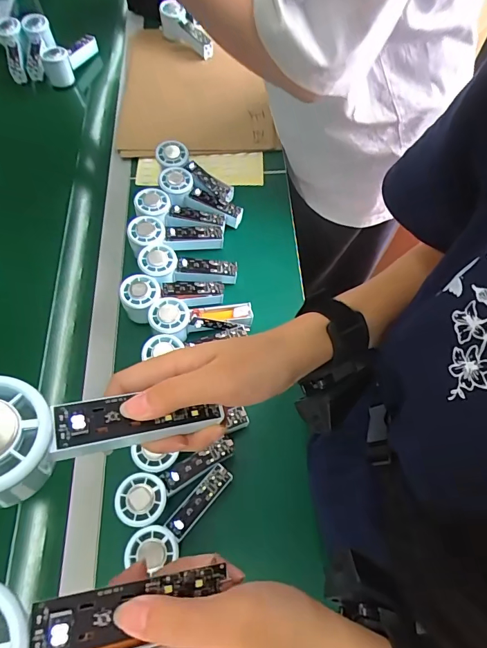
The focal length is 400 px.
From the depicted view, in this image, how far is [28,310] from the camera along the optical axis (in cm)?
129.0

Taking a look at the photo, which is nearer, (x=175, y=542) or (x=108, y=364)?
(x=175, y=542)

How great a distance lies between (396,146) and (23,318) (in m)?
1.186

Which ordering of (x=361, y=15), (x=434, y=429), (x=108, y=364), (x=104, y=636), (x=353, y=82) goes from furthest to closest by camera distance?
(x=108, y=364), (x=353, y=82), (x=361, y=15), (x=434, y=429), (x=104, y=636)

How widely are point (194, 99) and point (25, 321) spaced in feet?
2.864

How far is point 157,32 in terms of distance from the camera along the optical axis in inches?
34.36

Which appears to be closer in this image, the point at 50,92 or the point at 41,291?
the point at 50,92

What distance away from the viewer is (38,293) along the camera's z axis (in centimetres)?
127.7

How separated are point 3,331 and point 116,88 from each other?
0.825 metres

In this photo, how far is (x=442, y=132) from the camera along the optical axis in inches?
9.60

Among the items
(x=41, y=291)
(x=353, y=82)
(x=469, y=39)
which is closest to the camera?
(x=353, y=82)

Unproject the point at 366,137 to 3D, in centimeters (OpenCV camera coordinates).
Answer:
(17.9, -27.2, 58.6)

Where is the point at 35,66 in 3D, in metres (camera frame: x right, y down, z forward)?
(-0.424, -0.526, 0.825)

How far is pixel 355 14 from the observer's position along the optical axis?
1.225 feet

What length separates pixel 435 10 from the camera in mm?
480

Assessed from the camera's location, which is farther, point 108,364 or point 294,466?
point 108,364

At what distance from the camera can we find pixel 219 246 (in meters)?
0.668

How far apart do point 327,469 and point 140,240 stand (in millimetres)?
426

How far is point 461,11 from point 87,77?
2.537 feet

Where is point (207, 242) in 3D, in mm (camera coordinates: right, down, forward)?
(-58, -132, 655)

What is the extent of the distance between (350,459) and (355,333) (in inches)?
5.18

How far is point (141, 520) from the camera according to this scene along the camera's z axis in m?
0.451

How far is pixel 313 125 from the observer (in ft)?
1.935
